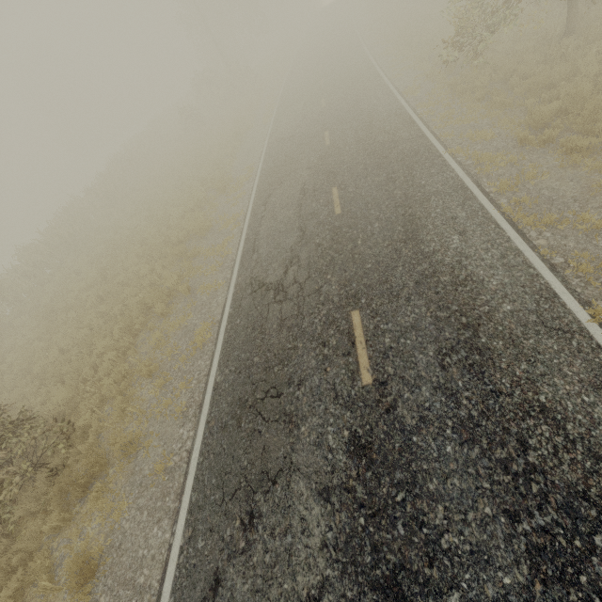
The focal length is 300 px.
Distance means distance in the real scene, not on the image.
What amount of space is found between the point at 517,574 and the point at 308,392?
11.8 ft

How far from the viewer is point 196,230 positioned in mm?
12461

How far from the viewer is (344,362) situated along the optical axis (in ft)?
19.4

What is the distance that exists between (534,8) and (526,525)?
2258 cm

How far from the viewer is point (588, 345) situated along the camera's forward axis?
461 centimetres

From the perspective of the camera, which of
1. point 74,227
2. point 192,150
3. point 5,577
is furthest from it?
point 192,150

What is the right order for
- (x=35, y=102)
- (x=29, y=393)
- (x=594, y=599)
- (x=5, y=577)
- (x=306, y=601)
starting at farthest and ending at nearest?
(x=35, y=102), (x=29, y=393), (x=5, y=577), (x=306, y=601), (x=594, y=599)

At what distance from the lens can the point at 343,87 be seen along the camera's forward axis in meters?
18.4

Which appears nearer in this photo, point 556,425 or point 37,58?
point 556,425

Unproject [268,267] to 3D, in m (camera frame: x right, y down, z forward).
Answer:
(-0.98, -1.01, 9.13)

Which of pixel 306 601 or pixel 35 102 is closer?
pixel 306 601

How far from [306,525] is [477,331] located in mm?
4214

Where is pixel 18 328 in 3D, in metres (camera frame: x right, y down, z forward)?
(-13.15, 1.29, 14.01)

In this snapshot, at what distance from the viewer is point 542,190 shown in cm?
725

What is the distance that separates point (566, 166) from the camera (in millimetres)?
7445

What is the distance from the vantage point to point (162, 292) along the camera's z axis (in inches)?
400

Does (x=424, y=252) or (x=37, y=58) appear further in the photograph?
(x=37, y=58)

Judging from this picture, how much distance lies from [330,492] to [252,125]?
76.7 ft

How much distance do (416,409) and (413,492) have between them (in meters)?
1.17

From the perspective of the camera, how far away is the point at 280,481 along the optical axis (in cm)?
496
